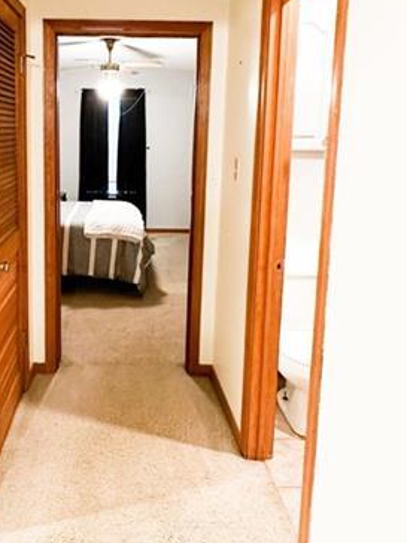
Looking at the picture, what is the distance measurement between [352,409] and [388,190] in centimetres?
55

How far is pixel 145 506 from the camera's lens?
6.58ft

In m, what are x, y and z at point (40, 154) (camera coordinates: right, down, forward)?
(-0.92, -0.66, 2.49)

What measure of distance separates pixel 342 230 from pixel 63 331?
2.70 metres

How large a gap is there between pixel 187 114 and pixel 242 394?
207 inches

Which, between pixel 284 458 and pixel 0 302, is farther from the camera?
pixel 284 458

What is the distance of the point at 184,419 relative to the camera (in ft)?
8.50

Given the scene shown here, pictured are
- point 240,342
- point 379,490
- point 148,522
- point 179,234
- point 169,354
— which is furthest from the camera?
point 179,234

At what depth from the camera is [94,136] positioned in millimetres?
6492

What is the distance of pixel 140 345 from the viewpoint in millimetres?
3424

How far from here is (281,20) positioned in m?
1.81

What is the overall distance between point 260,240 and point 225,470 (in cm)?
101

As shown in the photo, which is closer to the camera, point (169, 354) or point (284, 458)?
point (284, 458)

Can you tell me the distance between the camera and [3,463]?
210cm

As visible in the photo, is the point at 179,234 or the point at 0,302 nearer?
the point at 0,302

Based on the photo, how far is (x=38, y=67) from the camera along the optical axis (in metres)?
2.35

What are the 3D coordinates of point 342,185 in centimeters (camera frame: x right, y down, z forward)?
(35, -24, 130)

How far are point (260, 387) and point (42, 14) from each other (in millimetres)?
2161

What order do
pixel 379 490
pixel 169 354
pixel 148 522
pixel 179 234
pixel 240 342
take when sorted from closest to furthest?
pixel 379 490
pixel 148 522
pixel 240 342
pixel 169 354
pixel 179 234

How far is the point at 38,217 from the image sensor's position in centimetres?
256

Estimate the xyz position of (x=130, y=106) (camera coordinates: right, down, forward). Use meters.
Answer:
(-1.08, -2.42, 6.56)

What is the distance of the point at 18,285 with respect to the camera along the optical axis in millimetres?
2373

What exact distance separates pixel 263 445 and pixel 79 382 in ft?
3.63
